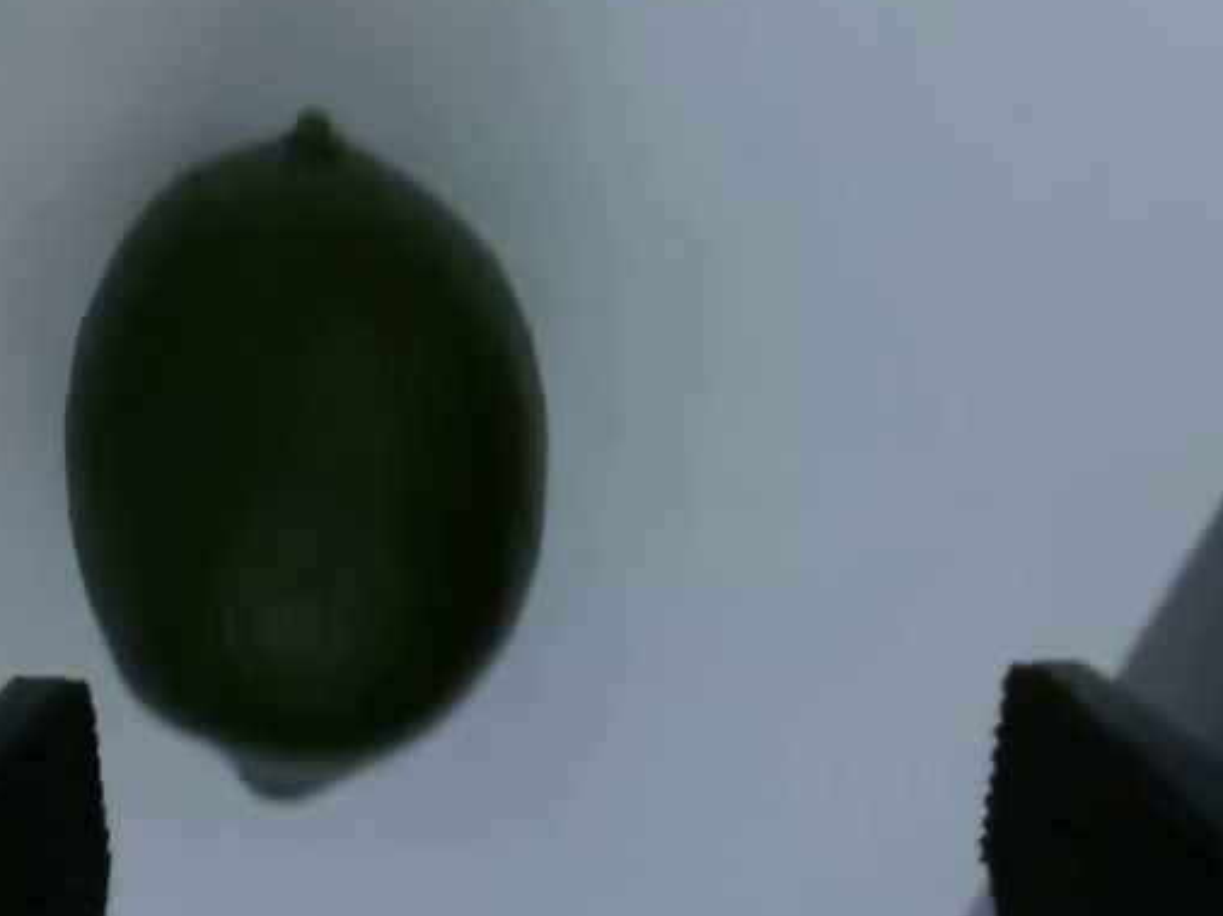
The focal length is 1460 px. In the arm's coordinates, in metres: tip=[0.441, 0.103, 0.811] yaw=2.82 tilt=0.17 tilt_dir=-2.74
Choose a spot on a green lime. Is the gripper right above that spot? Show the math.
Green lime: pixel (303, 465)
Spot straight below the gripper: (486, 537)
Error right in the picture ~ -0.019 m
Error up in the picture ~ 0.010 m
Picture right, in the arm's axes = (cos(yaw), sin(yaw)) = (cos(2.82), sin(2.82)) = (-0.949, 0.316)
Picture up, in the arm's axes = (-sin(yaw), cos(yaw)) = (-0.316, -0.949)
Move = error right * picture right + error up * picture up = -0.019 * (-0.949, 0.316) + 0.010 * (-0.316, -0.949) = (0.015, -0.015) m
Goal = tip + move = (0.441, 0.103) + (0.015, -0.015) = (0.456, 0.088) m
Distance to move = sqrt(0.015**2 + (-0.015)**2) = 0.021 m
Lined up (within 0.02 m)? 0.021 >= 0.02, so no
